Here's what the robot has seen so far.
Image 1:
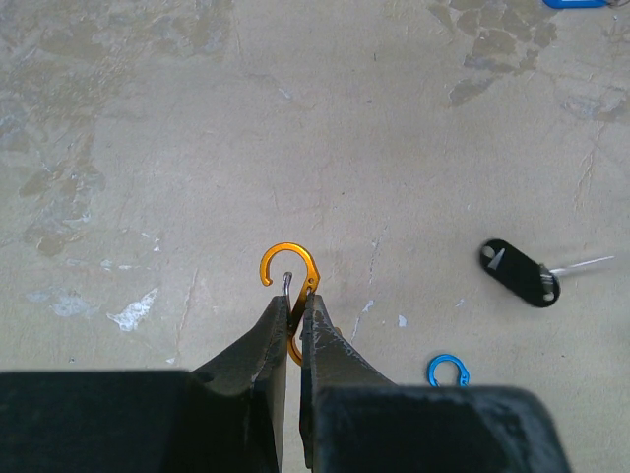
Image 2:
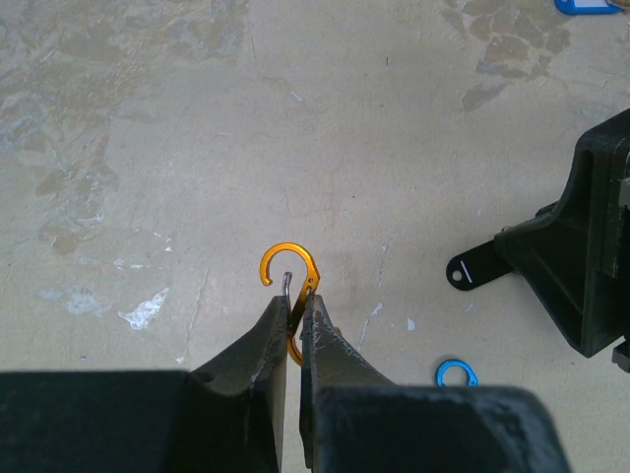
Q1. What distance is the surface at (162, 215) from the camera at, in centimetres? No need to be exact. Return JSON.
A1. {"value_cm": 23}

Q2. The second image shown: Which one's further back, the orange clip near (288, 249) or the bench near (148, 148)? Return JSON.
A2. {"value": "bench"}

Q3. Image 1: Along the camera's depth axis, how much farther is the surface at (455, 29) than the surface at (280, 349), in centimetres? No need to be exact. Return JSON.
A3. {"value_cm": 16}

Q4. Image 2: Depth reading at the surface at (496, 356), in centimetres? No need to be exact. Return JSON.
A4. {"value_cm": 23}

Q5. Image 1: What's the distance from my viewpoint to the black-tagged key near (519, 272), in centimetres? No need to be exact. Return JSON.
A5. {"value_cm": 23}

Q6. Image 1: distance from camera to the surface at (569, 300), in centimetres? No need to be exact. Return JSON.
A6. {"value_cm": 23}

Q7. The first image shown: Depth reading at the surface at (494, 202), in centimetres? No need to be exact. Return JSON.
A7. {"value_cm": 24}

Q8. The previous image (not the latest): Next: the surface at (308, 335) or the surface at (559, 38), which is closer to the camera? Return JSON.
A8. {"value": "surface at (308, 335)"}

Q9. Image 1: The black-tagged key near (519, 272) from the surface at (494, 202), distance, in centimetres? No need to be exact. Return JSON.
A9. {"value_cm": 5}

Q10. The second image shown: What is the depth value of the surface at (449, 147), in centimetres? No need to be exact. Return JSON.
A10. {"value_cm": 24}

